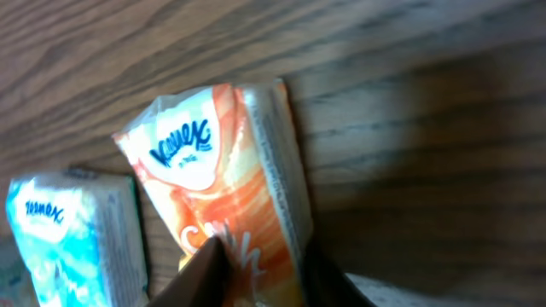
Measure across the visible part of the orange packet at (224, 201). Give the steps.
Physical size ≈ 4.8 cm
Edge pixels: (160, 215), (304, 185)
Apparent size = √((304 - 160)² + (215 - 185)²) = 147 px
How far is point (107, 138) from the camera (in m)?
0.128
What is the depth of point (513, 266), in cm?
7.4
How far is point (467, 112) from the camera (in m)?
0.070
